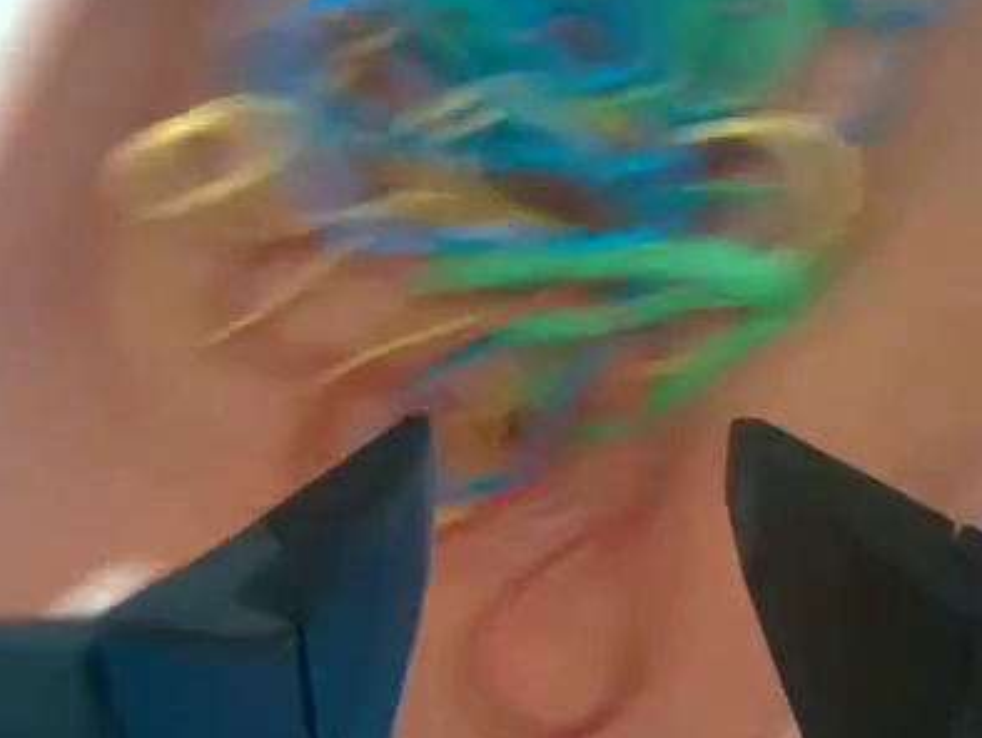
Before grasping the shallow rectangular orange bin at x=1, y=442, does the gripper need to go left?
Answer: yes
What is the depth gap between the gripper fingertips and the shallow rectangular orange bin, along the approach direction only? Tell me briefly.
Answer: Still 0.8 inches.
